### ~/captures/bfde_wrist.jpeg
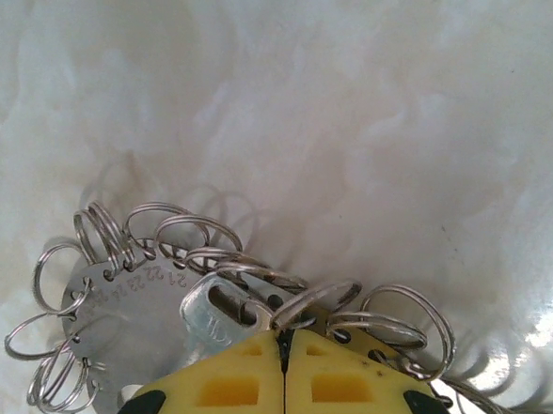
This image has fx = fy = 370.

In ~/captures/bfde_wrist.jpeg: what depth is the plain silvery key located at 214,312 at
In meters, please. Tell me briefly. 0.103 metres or so.
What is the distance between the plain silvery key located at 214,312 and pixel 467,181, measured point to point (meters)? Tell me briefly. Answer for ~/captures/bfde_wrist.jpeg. Best guess: 0.072 metres.
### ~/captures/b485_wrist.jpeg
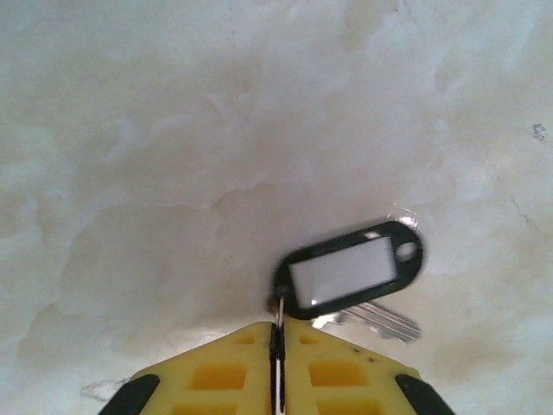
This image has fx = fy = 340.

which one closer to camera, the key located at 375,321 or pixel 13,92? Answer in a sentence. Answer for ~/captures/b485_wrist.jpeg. The nearer one is pixel 13,92.
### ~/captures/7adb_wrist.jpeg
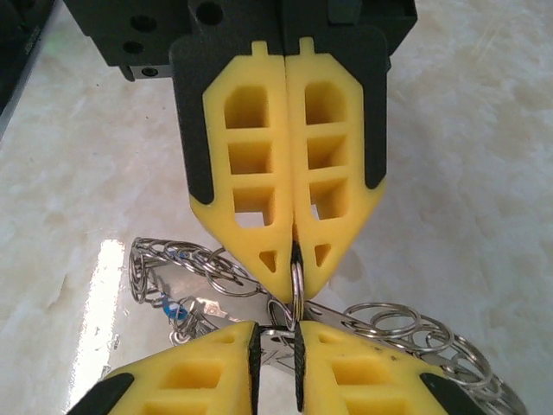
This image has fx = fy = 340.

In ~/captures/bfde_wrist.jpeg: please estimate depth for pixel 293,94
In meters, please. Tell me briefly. Approximately 0.084 metres.
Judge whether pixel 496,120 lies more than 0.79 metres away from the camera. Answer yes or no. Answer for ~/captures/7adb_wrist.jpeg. No.
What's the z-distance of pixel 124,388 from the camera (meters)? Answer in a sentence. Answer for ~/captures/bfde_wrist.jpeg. The camera is 0.128 metres from pixel 124,388.
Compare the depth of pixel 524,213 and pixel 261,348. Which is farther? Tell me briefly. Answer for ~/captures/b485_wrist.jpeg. Pixel 524,213, by depth.
